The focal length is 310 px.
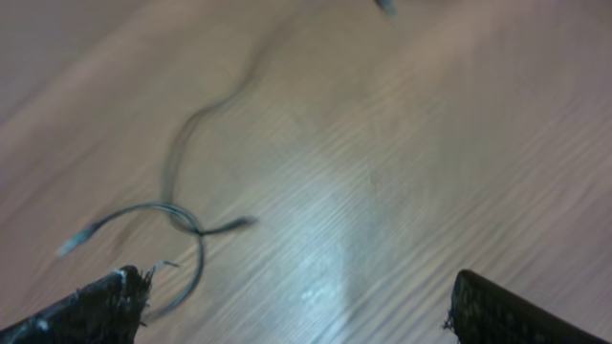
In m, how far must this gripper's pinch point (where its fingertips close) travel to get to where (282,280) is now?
0.240

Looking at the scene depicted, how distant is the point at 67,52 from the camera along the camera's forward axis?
1.573ft

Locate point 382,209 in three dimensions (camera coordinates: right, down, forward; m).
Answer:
(0.081, 0.040, 0.319)

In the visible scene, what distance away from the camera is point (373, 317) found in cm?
29.1

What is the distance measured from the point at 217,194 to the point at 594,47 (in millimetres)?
433

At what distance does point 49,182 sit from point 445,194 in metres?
0.512

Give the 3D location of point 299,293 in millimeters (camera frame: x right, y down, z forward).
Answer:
(-4, 125, 313)

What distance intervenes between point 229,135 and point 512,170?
31.0 centimetres

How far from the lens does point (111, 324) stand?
0.251 feet

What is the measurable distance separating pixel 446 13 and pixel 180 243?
1.362 feet

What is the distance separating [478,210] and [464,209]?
0.013 meters

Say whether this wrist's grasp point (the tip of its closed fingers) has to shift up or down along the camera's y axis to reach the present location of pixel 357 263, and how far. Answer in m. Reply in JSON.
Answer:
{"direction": "down", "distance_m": 0.058}

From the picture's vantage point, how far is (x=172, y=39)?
1.492 ft

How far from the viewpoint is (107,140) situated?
0.427 meters

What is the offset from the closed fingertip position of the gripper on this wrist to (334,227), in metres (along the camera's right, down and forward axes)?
(0.032, 0.025, 0.230)

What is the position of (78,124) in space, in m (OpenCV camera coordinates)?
(-0.327, -0.067, 0.448)

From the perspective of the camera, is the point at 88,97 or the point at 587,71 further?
the point at 88,97

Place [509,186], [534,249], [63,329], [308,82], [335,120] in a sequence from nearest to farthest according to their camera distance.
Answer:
[63,329]
[534,249]
[509,186]
[335,120]
[308,82]

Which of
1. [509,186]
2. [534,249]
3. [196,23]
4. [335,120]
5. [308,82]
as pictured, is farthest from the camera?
[196,23]

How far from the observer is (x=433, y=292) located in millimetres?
286

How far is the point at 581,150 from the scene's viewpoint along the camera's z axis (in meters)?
0.293

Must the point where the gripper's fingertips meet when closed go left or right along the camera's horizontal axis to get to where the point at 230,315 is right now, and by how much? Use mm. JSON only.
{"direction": "left", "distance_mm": 75}

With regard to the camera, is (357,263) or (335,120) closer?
(357,263)

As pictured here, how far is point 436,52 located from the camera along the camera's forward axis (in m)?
0.356

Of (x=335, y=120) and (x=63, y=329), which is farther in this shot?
(x=335, y=120)

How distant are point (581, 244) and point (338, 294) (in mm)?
222

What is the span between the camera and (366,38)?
0.382 m
